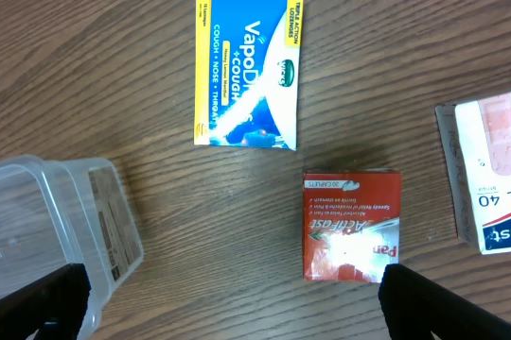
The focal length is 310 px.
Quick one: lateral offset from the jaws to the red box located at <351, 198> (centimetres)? Right 9.0 cm.
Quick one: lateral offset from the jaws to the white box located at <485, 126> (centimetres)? Right 16.9 cm.
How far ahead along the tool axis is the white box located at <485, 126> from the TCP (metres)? ~0.125 m.
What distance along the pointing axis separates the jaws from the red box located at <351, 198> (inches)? ~5.0 in.
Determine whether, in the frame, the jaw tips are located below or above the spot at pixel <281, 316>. Above.
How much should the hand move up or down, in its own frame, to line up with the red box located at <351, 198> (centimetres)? Down 4.4 cm.
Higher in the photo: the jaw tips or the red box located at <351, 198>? The red box located at <351, 198>.
